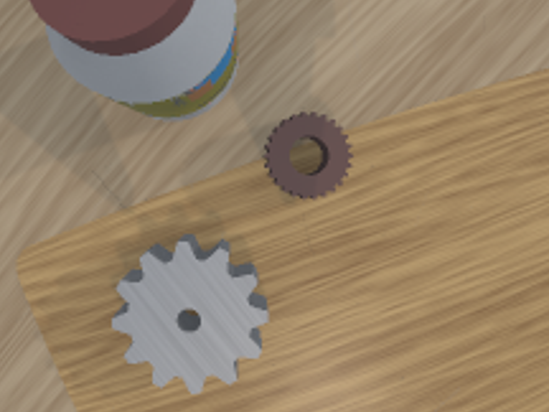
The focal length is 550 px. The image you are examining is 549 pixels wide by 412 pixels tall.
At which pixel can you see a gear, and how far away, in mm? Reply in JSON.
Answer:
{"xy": [196, 291], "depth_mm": 166}

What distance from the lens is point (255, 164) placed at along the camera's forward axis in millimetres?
184

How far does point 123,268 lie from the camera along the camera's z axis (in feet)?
0.60

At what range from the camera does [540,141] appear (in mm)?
188

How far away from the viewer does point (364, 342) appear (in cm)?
19.1

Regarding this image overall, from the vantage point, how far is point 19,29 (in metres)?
0.18
